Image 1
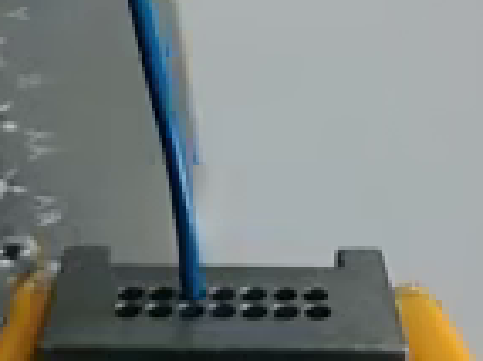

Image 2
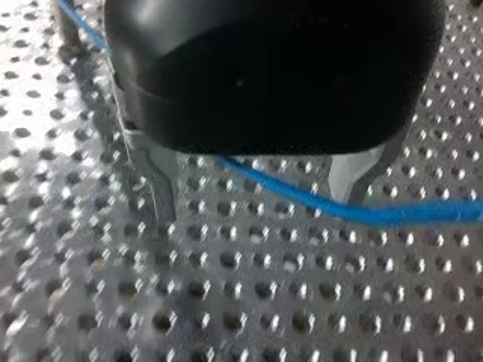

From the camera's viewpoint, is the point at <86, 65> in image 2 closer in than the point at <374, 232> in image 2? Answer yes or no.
No

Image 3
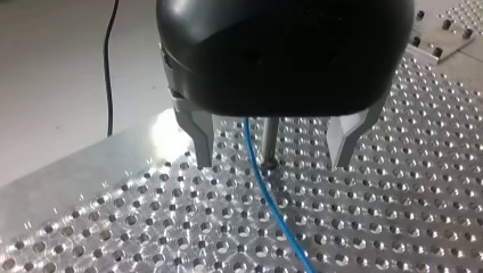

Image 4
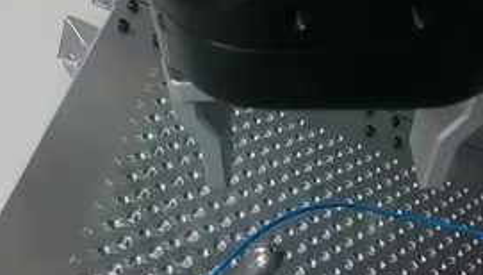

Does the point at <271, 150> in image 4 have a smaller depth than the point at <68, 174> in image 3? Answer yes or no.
No

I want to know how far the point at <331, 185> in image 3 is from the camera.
Approximately 29.0cm

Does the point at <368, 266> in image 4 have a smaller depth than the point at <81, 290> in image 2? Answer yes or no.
No

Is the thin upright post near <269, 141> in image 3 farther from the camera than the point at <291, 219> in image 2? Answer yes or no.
Yes

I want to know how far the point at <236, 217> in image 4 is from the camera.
Approximately 39.2cm

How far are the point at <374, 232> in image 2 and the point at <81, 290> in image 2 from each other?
Approximately 13.5cm

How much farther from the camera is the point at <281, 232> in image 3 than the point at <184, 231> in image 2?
5.6cm

